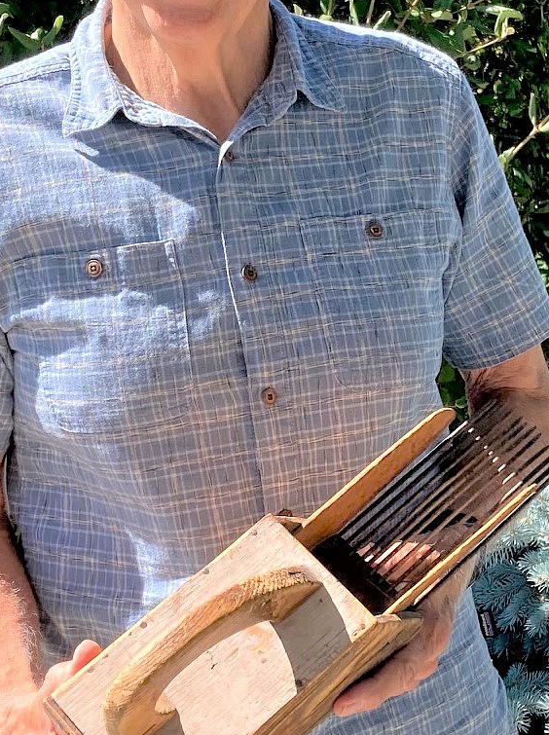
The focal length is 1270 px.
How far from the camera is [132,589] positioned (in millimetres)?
1627

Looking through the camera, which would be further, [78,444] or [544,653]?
[544,653]

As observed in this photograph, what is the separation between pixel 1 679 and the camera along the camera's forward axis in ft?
5.07

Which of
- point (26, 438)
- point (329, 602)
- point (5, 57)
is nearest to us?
point (329, 602)

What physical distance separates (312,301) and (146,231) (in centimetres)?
23

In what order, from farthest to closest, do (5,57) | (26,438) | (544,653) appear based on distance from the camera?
(544,653) → (5,57) → (26,438)

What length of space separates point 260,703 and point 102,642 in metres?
0.37

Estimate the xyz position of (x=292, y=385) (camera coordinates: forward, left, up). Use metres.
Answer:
(1.60, -0.02, -0.02)

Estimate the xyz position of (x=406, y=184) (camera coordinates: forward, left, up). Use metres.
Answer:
(1.70, -0.18, 0.25)

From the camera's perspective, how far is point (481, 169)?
5.86 ft

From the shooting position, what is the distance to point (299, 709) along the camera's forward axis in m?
1.37

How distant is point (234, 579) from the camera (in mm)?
1383

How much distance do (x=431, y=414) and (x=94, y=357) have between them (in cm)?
42

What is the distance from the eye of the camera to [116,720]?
131cm

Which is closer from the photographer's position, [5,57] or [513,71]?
[5,57]

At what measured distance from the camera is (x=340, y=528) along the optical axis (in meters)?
1.53

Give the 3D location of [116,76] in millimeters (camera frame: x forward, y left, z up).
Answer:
(1637, 207, 381)

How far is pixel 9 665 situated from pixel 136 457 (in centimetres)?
29

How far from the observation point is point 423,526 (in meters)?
1.51

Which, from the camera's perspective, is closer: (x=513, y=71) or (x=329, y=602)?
(x=329, y=602)

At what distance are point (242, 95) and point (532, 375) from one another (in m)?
0.60

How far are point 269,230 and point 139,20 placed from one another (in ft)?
1.04

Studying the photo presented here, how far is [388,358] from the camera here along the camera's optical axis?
1.66 metres
